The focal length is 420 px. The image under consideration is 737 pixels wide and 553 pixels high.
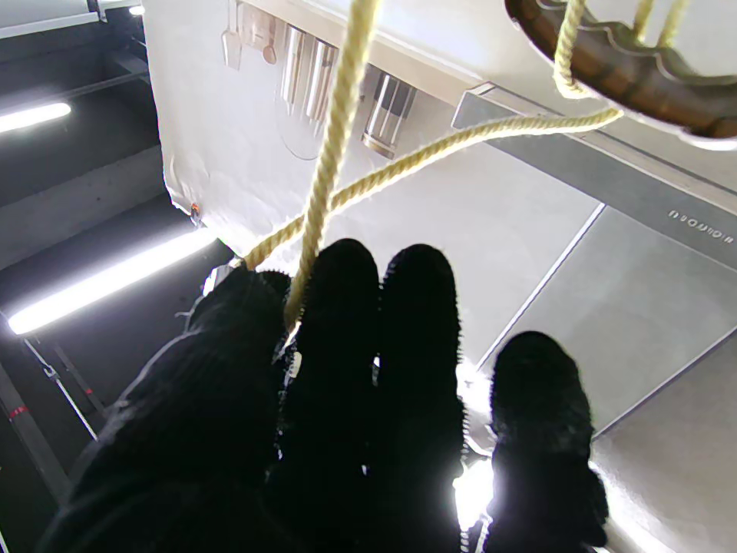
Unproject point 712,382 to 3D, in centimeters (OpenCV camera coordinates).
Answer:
(34.2, 10.8, 46.0)

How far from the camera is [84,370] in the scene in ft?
8.970

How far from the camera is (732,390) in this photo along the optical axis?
17.83 inches

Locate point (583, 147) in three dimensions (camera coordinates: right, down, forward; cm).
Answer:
(20.7, -12.5, 44.8)

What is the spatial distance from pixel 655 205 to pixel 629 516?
0.410 m

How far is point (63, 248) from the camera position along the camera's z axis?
303.5cm

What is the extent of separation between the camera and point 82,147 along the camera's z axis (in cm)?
344.6

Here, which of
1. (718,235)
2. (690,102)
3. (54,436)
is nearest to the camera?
(690,102)

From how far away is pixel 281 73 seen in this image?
695mm

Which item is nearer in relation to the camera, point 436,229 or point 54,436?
point 436,229

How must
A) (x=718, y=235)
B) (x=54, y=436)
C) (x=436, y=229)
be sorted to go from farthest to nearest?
(x=54, y=436)
(x=436, y=229)
(x=718, y=235)

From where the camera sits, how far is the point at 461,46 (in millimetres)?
484

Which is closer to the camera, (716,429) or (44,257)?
(716,429)

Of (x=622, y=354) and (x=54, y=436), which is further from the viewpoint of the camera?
(x=54, y=436)

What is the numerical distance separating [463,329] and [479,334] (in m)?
0.024

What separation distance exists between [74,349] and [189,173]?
256.7 centimetres

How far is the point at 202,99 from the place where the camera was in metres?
0.848

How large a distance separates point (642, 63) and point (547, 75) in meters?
0.336

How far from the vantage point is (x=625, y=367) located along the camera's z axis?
1.662ft

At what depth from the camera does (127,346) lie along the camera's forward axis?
9.490 ft

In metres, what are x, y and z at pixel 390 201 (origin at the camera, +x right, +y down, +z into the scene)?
(0.028, -0.107, 0.620)

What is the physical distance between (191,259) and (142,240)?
463mm

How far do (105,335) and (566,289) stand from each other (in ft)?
10.623
